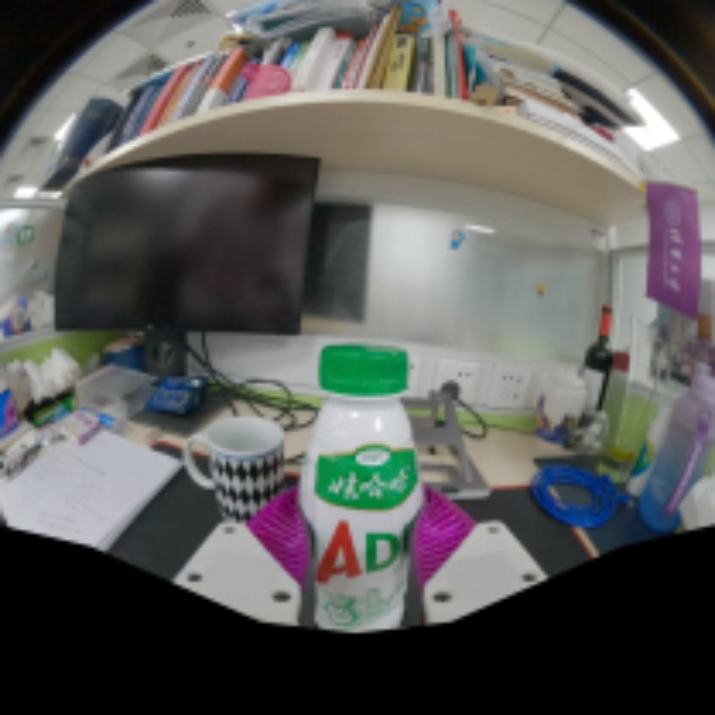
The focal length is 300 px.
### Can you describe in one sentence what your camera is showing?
A gripper is around a white bottle at a cluttered office desk, with a mug, a monitor and cables behind it and a shelf full of books above.

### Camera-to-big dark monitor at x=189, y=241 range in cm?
Roughly 42.3 centimeters.

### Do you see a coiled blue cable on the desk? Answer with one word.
Yes

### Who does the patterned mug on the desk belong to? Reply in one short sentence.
I can't tell from the photo who owns the mug.

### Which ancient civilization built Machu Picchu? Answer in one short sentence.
Machu Picchu was built by the Inca.

